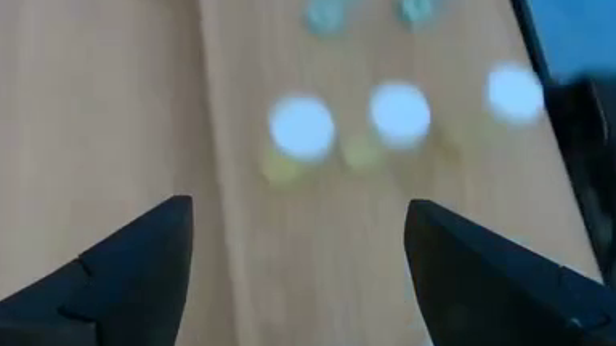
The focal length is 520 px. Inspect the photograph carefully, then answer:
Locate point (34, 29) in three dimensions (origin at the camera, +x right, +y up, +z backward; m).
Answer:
(-0.177, 0.093, -0.314)

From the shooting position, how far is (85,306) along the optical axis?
0.199ft

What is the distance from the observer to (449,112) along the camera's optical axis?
30.8 cm

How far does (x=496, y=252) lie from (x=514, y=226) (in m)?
0.229

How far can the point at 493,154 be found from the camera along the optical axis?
306 mm

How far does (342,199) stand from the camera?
0.921 ft

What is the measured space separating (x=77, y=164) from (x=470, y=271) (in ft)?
0.885

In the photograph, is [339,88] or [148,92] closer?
[339,88]

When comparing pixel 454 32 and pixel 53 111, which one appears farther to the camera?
pixel 454 32

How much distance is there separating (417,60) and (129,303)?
27.4 cm

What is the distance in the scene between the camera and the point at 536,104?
0.807 ft

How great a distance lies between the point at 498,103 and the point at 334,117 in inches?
3.42

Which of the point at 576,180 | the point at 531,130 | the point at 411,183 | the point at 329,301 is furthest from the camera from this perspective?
the point at 576,180

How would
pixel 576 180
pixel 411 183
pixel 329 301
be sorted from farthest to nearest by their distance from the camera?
1. pixel 576 180
2. pixel 411 183
3. pixel 329 301

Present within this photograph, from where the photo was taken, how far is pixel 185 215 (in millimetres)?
96

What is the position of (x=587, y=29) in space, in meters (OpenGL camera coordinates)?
(0.775, 0.404, -1.497)

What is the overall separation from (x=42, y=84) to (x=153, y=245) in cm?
27.6

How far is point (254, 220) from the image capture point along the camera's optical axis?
0.881ft

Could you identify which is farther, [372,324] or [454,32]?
[454,32]

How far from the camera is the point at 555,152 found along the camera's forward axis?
31.4 centimetres

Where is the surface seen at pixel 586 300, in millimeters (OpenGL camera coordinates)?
(34, -16, -69)

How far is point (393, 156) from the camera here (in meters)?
0.293

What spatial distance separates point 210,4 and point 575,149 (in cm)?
24.0
